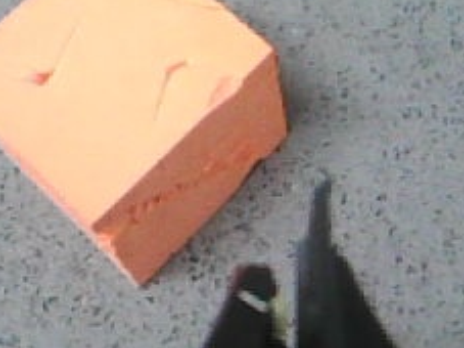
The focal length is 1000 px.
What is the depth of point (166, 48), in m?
0.254
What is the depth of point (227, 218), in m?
0.295
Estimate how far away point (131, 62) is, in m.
0.253
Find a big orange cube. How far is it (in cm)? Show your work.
Pixel: (121, 82)
Endpoints: (38, 183), (219, 2)
Span in the image = √((219 − 38)² + (183 − 2)²) = 256 px
True span ≈ 6.4 cm
Depth = focal length × true span ÷ span in the image = 1000 × 6.4 ÷ 256 = 25.0 cm
